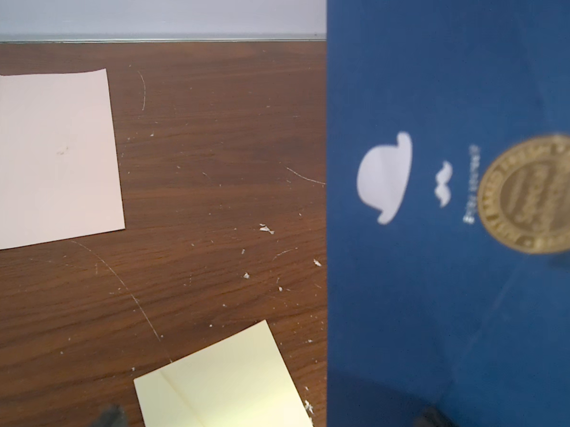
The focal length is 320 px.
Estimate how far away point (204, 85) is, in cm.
41.6
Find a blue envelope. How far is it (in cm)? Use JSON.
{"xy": [508, 33], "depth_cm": 6.4}
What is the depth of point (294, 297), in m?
0.291
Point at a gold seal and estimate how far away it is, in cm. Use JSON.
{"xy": [549, 189], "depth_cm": 6.8}
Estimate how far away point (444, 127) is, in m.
0.073
